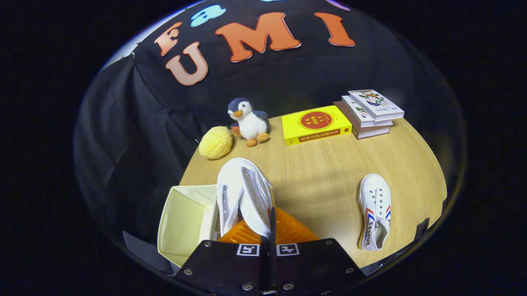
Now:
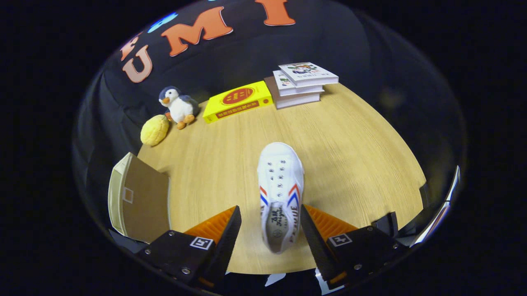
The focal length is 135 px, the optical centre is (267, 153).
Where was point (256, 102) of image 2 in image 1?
[338, 130]
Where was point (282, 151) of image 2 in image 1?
[378, 182]
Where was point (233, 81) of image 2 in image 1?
[297, 100]
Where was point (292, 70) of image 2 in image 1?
[365, 100]
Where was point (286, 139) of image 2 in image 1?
[371, 169]
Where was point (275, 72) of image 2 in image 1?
[345, 98]
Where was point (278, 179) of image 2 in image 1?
[379, 202]
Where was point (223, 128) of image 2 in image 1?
[308, 153]
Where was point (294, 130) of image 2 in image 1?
[376, 160]
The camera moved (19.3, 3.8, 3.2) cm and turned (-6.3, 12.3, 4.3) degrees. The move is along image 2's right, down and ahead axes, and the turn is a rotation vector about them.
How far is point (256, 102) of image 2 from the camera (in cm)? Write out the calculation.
Same point in image 1: (338, 130)
Lens distortion: too large to triangulate
Estimated depth ~ 44.6 cm
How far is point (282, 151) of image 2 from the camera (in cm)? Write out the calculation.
Same point in image 1: (378, 182)
Lens distortion: too large to triangulate
Estimated depth ~ 26.7 cm
